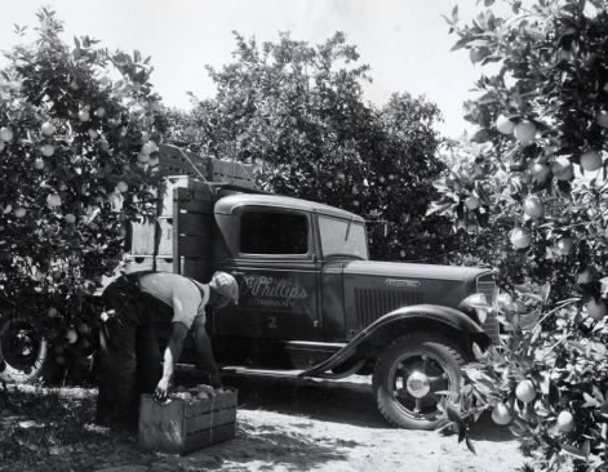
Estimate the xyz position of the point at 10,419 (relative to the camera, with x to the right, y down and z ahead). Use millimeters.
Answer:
(-2189, 1377, 5053)

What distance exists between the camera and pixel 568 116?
1.95 meters

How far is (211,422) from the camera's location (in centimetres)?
460

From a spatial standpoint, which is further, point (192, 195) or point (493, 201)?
point (192, 195)

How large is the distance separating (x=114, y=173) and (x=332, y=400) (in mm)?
3147

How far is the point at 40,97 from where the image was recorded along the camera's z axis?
479cm

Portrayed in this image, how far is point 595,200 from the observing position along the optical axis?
7.49ft

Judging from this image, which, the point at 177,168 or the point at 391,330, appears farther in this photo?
the point at 177,168

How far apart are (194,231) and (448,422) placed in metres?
4.45

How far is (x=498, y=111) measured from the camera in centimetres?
217

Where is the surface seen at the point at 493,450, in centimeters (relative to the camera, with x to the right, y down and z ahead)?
(140, 158, 484)

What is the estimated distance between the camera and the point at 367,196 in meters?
11.2

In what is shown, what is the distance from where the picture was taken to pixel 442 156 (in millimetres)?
2524

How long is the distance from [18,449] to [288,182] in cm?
697

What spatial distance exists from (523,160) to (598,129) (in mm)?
274

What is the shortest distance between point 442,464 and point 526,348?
2.73 m

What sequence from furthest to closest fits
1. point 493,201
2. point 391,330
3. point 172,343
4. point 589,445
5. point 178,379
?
1. point 178,379
2. point 391,330
3. point 172,343
4. point 493,201
5. point 589,445

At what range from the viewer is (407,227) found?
1124 cm

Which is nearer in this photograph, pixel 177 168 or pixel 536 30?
pixel 536 30

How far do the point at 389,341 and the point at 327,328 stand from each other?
0.73m

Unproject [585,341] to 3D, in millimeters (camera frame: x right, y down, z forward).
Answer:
(905, 338, 2112)

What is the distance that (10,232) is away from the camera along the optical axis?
465cm

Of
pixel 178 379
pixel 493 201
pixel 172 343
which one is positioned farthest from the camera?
pixel 178 379
